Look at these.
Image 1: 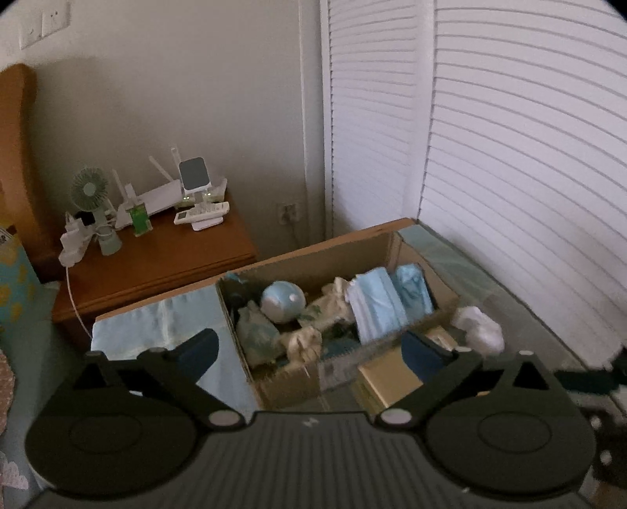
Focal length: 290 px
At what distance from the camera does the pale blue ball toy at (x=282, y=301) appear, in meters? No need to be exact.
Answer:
Roughly 0.30m.
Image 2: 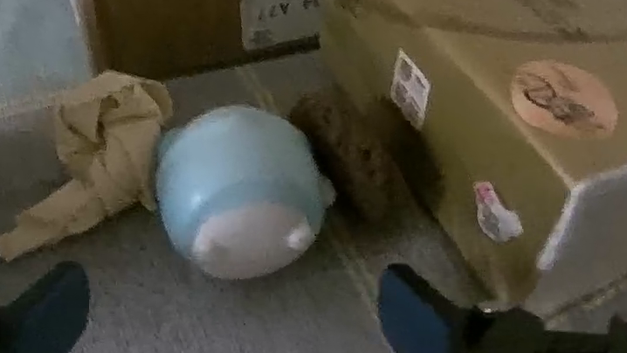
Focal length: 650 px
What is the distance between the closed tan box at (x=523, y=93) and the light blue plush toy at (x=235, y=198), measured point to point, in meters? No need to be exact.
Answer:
Roughly 0.08m.
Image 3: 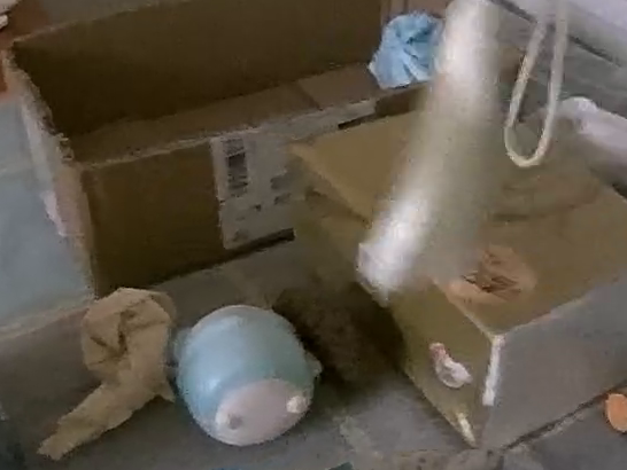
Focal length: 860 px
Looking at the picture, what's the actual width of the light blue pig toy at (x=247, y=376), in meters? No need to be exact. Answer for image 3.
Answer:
Roughly 0.04m.
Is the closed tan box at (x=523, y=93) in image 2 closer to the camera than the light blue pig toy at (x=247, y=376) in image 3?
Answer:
Yes.
